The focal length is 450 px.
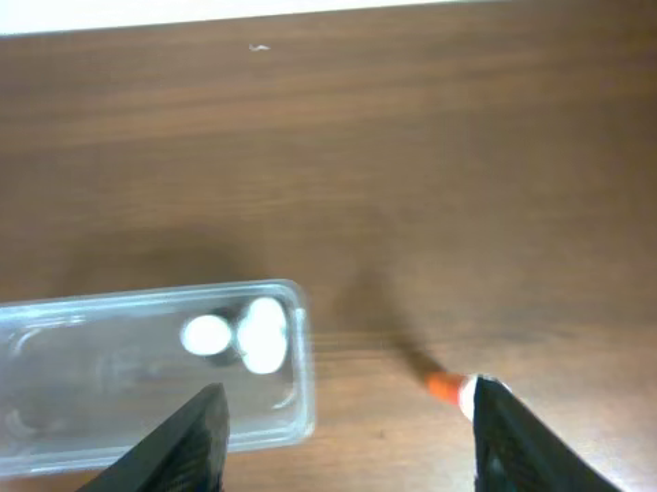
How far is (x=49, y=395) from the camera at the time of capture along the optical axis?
1.476ft

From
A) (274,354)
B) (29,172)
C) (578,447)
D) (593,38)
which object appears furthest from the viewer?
(593,38)

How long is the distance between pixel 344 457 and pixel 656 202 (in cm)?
44.9

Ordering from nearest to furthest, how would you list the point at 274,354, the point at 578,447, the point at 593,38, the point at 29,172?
1. the point at 274,354
2. the point at 578,447
3. the point at 29,172
4. the point at 593,38

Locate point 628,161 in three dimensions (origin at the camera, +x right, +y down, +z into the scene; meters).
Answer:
(0.351, -0.098, 0.511)

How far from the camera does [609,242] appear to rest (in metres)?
0.490

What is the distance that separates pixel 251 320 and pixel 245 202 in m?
0.174

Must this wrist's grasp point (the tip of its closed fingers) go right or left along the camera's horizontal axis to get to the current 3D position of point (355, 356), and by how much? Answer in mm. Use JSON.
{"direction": "right", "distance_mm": 27}

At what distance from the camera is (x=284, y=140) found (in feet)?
1.671

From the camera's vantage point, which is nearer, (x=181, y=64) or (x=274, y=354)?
(x=274, y=354)

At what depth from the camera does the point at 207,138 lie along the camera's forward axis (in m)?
0.508

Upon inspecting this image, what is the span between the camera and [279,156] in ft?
1.658

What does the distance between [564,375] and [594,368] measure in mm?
34

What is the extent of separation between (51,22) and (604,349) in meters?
0.725

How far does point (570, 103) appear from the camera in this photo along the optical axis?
525 mm

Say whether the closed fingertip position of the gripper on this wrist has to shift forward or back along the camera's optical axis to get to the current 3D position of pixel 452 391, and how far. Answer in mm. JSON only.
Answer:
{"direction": "forward", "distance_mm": 319}

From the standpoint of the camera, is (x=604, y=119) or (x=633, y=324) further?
(x=604, y=119)

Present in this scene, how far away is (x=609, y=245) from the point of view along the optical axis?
1.606 ft

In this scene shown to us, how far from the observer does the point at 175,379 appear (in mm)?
455

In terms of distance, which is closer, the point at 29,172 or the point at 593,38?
the point at 29,172

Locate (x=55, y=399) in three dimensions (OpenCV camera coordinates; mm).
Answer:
(-277, 156, 449)

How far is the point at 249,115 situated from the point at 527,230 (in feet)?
1.121

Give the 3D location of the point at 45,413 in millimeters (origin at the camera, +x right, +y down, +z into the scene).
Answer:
(-285, 169, 447)

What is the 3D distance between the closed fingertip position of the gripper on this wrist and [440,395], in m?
0.383

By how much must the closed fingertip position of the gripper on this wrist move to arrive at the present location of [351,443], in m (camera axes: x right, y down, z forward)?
(0.022, 0.164, 0.350)

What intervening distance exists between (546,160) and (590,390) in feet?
0.840

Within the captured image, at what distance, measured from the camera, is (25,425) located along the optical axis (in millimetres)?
444
